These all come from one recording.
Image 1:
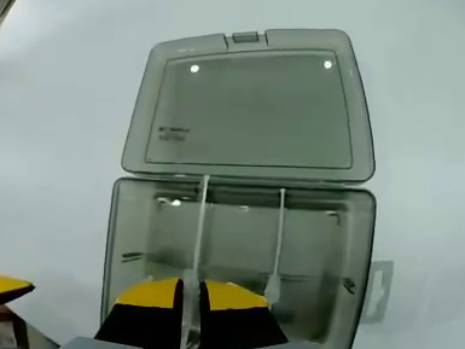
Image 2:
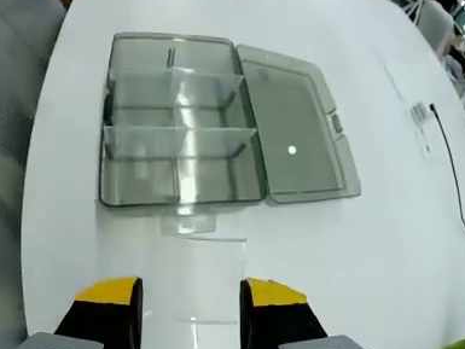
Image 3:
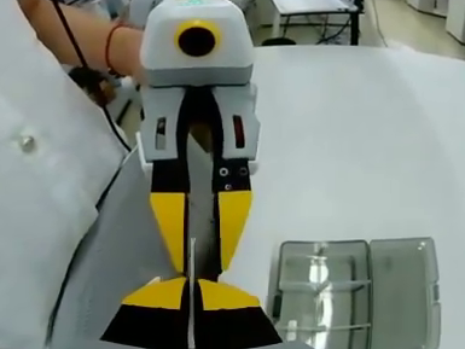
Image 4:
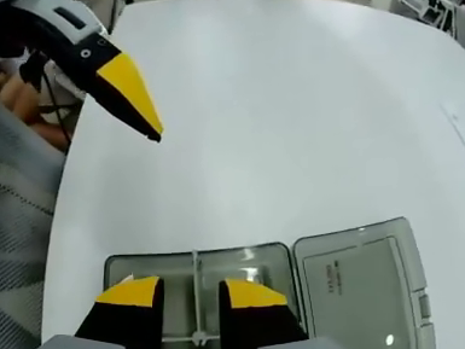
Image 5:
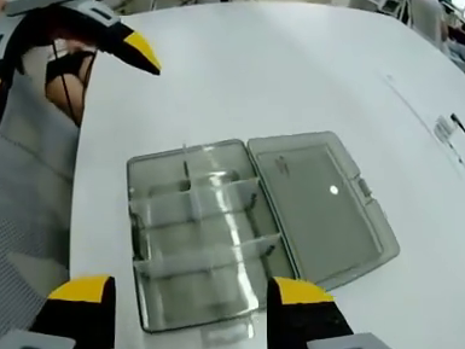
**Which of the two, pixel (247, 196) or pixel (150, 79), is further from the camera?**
pixel (150, 79)

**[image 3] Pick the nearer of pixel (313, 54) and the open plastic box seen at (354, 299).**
the open plastic box seen at (354, 299)

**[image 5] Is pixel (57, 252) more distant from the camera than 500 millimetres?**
no

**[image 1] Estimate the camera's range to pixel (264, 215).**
around 179 millimetres

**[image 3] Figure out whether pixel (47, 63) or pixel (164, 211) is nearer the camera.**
pixel (164, 211)

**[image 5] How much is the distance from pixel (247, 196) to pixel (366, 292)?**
around 159 millimetres

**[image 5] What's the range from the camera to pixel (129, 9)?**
around 2236 millimetres

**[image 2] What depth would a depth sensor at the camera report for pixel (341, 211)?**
around 262 millimetres

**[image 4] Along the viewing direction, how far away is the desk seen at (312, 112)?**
around 290 millimetres

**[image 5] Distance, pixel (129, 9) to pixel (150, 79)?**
around 2659 millimetres

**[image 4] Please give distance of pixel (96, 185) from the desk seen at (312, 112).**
around 253 millimetres

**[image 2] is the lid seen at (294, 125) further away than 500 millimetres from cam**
no

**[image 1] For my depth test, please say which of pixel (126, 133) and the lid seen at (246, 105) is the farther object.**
pixel (126, 133)

